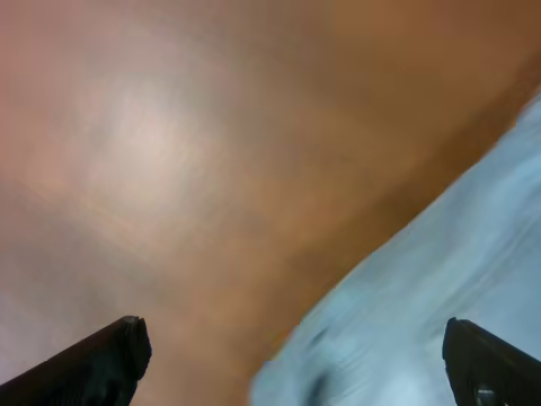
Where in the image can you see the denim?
(503,248)

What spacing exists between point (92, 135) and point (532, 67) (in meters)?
0.295

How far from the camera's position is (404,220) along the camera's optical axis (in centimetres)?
21.6

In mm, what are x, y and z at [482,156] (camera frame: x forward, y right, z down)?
(216, 131, -29)

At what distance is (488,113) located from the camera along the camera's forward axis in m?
0.221

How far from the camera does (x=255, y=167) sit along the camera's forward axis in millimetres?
236

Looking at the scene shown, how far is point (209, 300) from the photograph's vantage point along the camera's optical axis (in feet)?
0.733

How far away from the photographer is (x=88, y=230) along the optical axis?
24.3 centimetres

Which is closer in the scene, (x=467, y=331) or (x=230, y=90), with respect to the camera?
(x=467, y=331)

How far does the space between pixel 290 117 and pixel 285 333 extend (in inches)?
5.28

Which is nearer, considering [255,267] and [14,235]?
[255,267]

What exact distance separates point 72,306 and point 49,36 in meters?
0.195

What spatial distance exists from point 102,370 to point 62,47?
0.271 metres

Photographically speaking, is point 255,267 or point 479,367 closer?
point 479,367

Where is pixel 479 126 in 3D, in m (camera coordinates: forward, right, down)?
(0.220, 0.132, -0.048)

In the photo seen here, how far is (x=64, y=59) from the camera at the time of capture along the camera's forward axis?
0.271m

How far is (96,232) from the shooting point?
0.794 feet

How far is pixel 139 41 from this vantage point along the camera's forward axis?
0.872 feet
